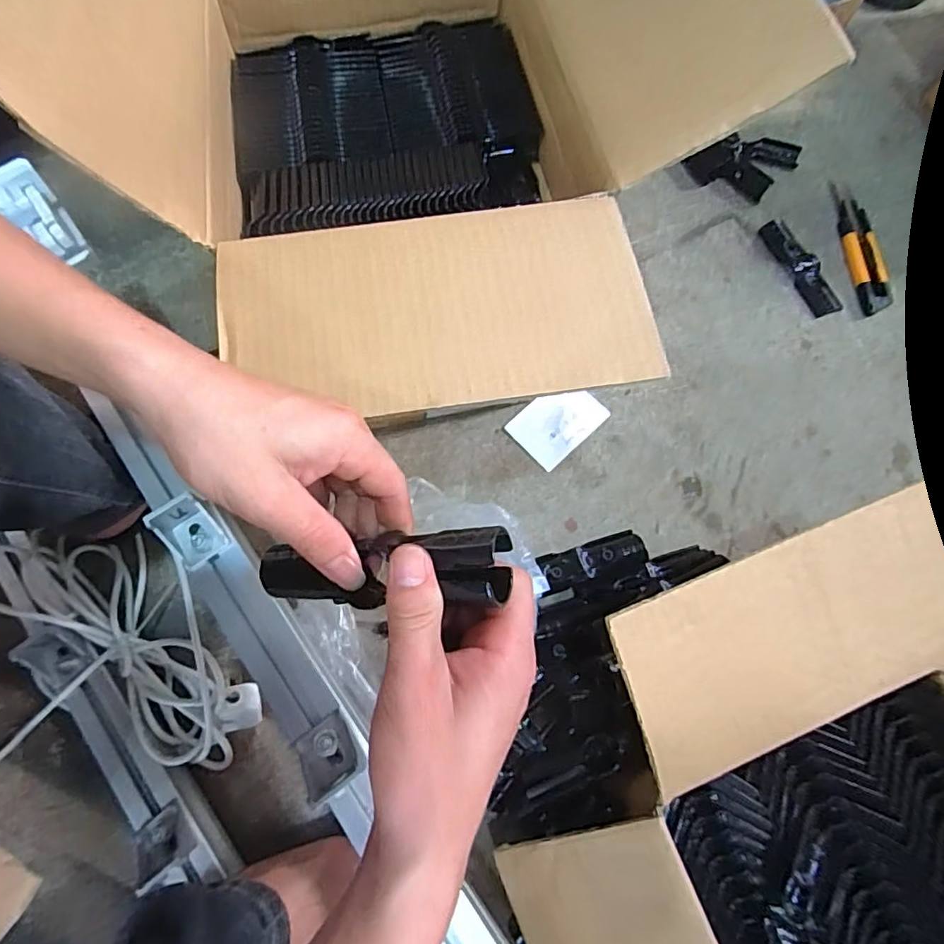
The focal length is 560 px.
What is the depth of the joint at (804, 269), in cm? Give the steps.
Opposite edges: (768, 221), (834, 313)
True size ~ 13.1 cm
Size in the image = sqrt((834 - 768)**2 + (313 - 221)**2) = 113 px
Distance = focal length * true size / size in the image = 560 * 13.1 / 113 = 64.9 cm
